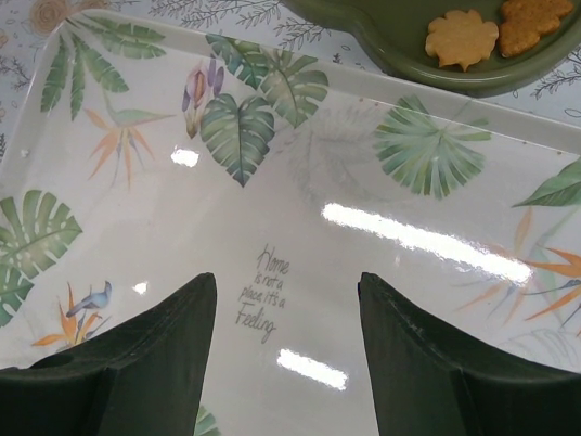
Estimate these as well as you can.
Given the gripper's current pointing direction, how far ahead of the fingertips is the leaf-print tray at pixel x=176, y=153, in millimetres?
162mm
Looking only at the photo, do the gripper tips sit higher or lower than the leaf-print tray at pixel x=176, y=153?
lower
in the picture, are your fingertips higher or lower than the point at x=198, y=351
higher
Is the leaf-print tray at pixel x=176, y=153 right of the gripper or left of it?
left
